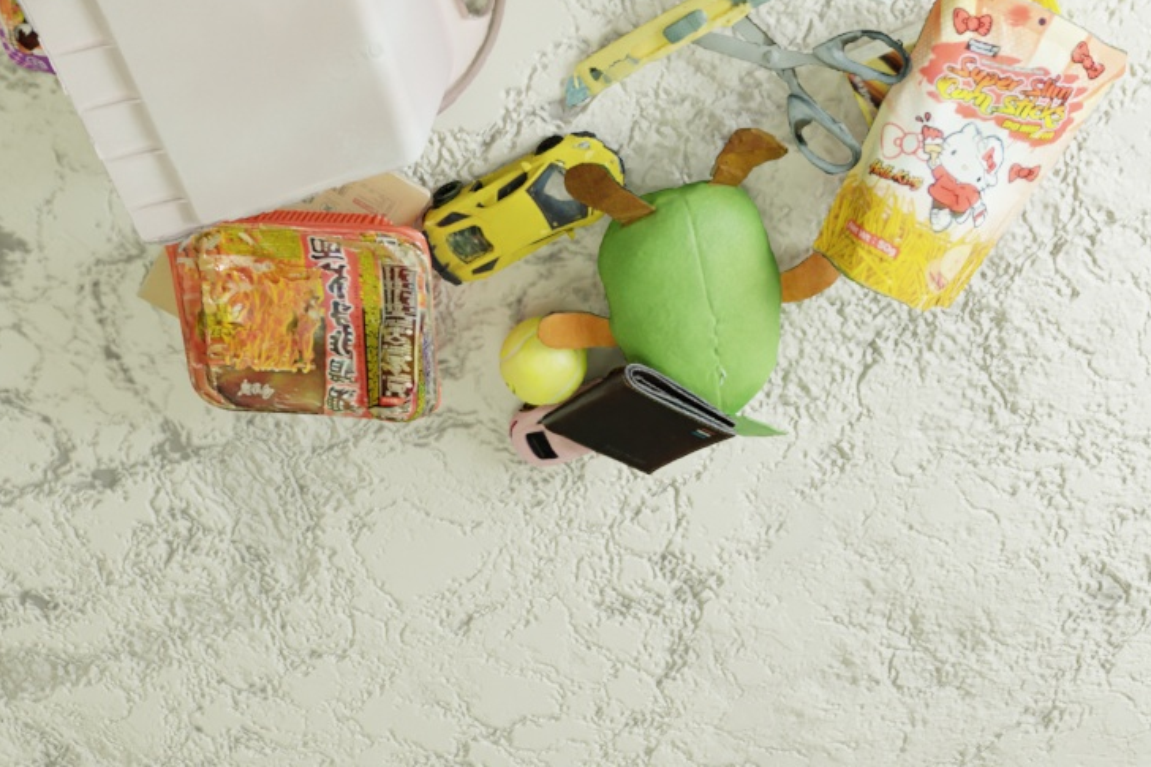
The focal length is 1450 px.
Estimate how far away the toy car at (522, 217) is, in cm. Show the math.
Edge pixels: (429, 247), (620, 160)
True span ≈ 14.8 cm
Span in the image = sqrt((620 - 429)^2 + (247 - 160)^2) = 210 px
Depth = focal length * true span / span in the image = 1450 * 14.8 / 210 = 102.2 cm
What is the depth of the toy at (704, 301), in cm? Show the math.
Edge pixels: (743, 128), (743, 436)
True span ≈ 21.6 cm
Span in the image = 436 - 128 = 308 px
Depth = focal length * true span / span in the image = 1450 * 21.6 / 308 = 101.7 cm
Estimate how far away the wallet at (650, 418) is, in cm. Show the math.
Edge pixels: (539, 421), (735, 434)
True span ≈ 14.1 cm
Span in the image = sqrt((735 - 539)^2 + (434 - 421)^2) = 196 px
Depth = focal length * true span / span in the image = 1450 * 14.1 / 196 = 104.3 cm
